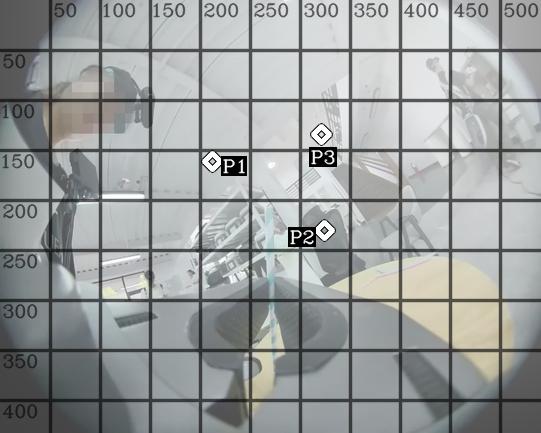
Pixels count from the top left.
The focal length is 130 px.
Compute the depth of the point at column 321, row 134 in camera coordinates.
About 6.10 m
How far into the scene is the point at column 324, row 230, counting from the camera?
About 1.24 m
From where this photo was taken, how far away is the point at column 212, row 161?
About 2.16 m
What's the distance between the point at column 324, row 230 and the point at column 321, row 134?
About 7.08 m
